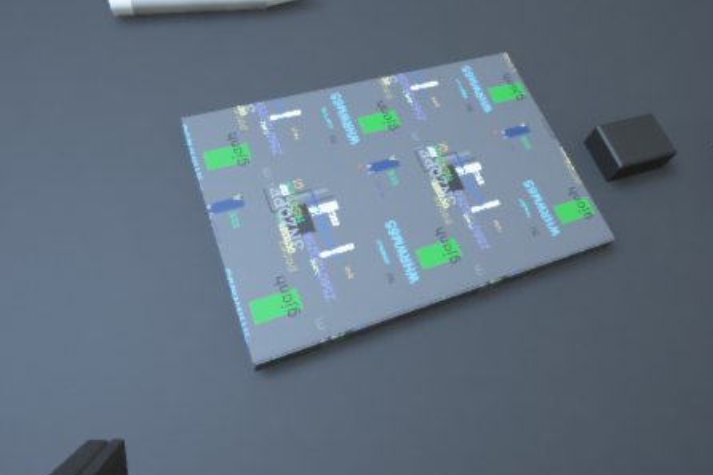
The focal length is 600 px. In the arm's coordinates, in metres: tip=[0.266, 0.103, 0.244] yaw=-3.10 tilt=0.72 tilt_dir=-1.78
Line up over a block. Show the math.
Block: pixel (629, 147)
Where the gripper would land if lowered vertically: below the image
Gap right in the image ~ 0.182 m
Gap up in the image ~ 0.216 m
Image right, in the arm's axes = (cos(yaw), sin(yaw)) = (cos(-3.10), sin(-3.10)) = (-0.999, -0.042)
Image up, in the arm's axes = (-sin(yaw), cos(yaw)) = (0.042, -0.999)
Move = gap right * image right + gap up * image up = 0.182 * (-0.999, -0.042) + 0.216 * (0.042, -0.999) = (-0.173, -0.223) m
New position = tip + move = (0.266, 0.103) + (-0.173, -0.223) = (0.093, -0.120) m
Distance to move = sqrt((-0.173)**2 + (-0.223)**2) = 0.282 m
Lined up already (within 0.02 m)? 0.282 >= 0.02, so no
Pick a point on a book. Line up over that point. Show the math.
Book: pixel (384, 200)
Where the gripper would land if lowered vertically: below the image
Gap right in the image ~ 0.020 m
Gap up in the image ~ 0.162 m
Image right, in the arm's axes = (cos(yaw), sin(yaw)) = (cos(-3.10), sin(-3.10)) = (-0.999, -0.042)
Image up, in the arm's axes = (-sin(yaw), cos(yaw)) = (0.042, -0.999)
Move = gap right * image right + gap up * image up = 0.020 * (-0.999, -0.042) + 0.162 * (0.042, -0.999) = (-0.013, -0.163) m
New position = tip + move = (0.266, 0.103) + (-0.013, -0.163) = (0.253, -0.060) m
Distance to move = sqrt((-0.013)**2 + (-0.163)**2) = 0.164 m
Lined up already (within 0.02 m)? 0.164 >= 0.02, so no
